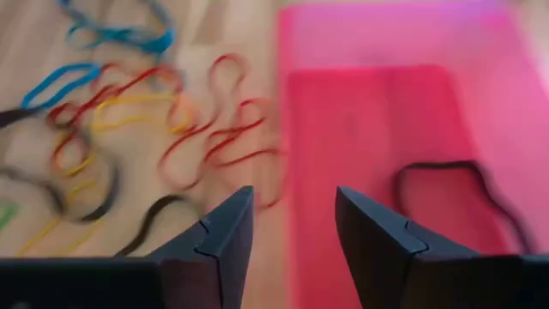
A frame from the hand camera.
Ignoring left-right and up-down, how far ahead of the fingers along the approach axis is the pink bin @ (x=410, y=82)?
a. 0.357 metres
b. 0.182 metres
b. 0.182 metres

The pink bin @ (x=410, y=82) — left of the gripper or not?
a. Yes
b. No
b. No

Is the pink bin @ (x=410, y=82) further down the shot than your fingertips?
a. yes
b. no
b. no

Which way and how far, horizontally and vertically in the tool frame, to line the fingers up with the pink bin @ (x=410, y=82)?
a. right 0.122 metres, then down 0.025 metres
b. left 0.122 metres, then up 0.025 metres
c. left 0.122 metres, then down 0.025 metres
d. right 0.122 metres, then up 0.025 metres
d. right 0.122 metres, then up 0.025 metres

